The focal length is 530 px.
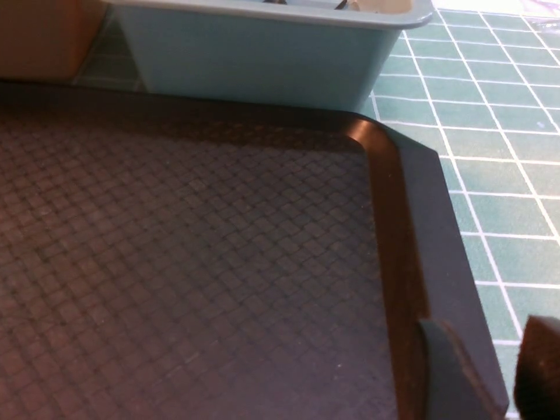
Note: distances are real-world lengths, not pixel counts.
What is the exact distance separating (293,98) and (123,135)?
120 mm

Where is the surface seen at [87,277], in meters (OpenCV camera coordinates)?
(-0.095, 0.033, 0.265)

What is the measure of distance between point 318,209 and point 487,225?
0.352ft

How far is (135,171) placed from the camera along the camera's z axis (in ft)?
1.075

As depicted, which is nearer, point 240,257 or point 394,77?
point 240,257

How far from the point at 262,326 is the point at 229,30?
19.2 centimetres

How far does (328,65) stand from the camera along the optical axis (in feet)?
1.171

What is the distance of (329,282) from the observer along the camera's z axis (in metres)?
0.269

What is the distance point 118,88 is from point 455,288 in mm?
287

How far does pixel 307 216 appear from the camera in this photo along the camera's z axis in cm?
30.5

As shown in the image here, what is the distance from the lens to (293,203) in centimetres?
31.3

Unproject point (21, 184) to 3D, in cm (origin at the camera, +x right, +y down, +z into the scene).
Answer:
(-15.0, -1.5, 31.4)

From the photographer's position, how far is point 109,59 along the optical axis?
436 millimetres

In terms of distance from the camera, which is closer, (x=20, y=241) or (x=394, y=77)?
(x=20, y=241)

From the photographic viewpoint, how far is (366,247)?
11.44 inches

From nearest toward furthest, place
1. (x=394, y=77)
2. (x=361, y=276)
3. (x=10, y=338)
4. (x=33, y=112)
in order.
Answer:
(x=10, y=338) → (x=361, y=276) → (x=33, y=112) → (x=394, y=77)

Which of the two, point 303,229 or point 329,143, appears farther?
point 329,143

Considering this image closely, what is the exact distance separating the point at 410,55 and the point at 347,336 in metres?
0.335

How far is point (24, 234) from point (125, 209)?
0.172 ft

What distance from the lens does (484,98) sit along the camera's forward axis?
1.450 ft

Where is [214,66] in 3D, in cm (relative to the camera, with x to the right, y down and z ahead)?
(-4.5, -9.8, 36.4)

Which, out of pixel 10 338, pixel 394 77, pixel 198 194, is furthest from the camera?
pixel 394 77

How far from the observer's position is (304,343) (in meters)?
0.242
